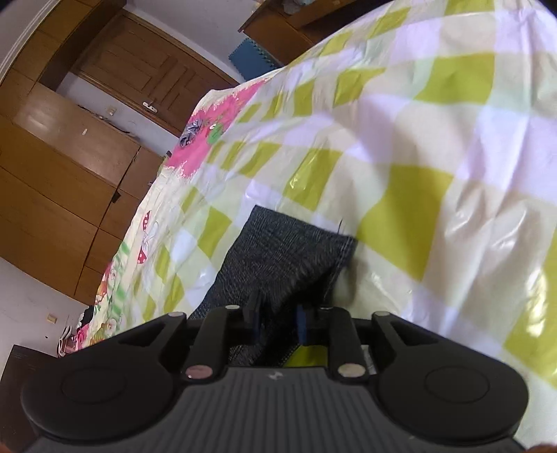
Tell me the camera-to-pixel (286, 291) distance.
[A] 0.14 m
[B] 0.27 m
A
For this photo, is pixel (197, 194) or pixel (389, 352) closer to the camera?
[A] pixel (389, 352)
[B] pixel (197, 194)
A
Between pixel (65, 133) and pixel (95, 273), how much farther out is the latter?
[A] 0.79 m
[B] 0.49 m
B
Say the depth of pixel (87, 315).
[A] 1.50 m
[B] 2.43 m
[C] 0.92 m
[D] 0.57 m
A
